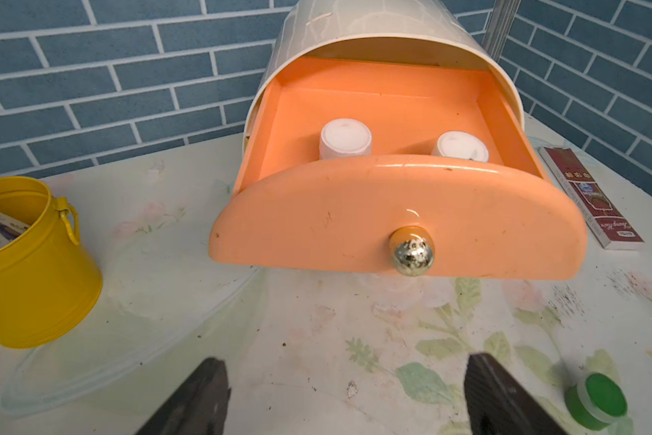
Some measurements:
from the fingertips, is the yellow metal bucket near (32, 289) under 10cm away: no
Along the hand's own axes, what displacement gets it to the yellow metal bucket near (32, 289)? left by 26.0cm, then down by 12.2cm, then forward by 14.5cm
